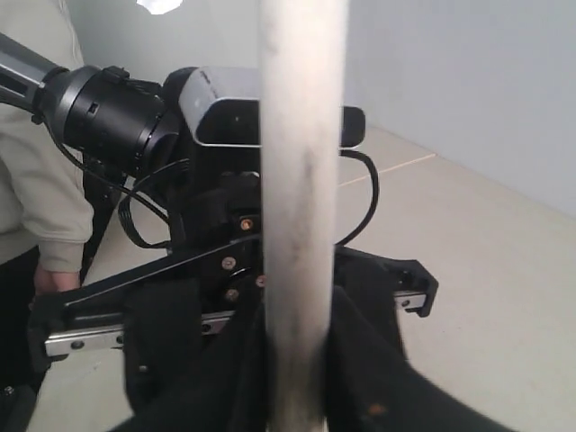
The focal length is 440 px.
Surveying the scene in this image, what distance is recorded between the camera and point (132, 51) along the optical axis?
1.015 m

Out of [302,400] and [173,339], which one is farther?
[173,339]

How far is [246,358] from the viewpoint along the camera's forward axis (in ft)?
0.268

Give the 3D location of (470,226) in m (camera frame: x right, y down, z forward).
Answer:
(0.255, 0.037, 0.620)

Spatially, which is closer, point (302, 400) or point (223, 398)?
point (223, 398)

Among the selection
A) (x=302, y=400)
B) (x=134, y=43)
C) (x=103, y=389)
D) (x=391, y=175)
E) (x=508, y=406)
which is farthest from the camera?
(x=134, y=43)

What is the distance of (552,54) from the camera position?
503 millimetres

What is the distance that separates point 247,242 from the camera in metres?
0.179

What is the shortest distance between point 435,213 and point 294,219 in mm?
634

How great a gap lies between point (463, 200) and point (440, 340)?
29.2cm

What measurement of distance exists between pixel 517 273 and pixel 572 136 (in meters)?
0.171

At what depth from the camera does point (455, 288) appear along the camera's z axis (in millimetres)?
520

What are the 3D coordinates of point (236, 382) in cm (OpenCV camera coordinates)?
(-0.8, 3.0, 7.4)

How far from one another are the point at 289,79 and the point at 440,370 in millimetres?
426

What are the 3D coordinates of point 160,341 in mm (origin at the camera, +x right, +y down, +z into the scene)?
(-41, 46, 146)

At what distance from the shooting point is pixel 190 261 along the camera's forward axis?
6.86 inches

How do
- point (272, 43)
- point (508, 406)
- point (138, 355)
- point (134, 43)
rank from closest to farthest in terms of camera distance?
point (272, 43), point (138, 355), point (508, 406), point (134, 43)

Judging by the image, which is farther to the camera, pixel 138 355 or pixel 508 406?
pixel 508 406

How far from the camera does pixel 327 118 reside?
6.9 cm

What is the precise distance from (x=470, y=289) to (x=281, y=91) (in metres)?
0.507

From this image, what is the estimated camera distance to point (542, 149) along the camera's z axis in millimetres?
565

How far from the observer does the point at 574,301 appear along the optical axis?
0.462 meters
